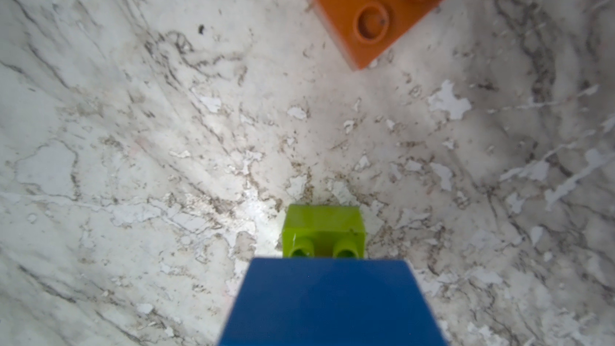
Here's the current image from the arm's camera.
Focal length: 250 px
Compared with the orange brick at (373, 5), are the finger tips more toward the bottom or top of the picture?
bottom
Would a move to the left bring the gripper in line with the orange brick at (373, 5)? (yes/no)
no
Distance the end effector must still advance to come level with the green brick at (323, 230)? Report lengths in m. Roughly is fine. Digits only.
0.01
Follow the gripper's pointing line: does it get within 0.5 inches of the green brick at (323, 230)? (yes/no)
no
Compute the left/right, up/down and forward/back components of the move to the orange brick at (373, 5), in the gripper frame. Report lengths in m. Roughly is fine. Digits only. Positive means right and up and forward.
(0.01, 0.10, 0.01)
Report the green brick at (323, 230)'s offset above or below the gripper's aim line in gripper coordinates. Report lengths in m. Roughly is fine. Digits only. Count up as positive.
0.03
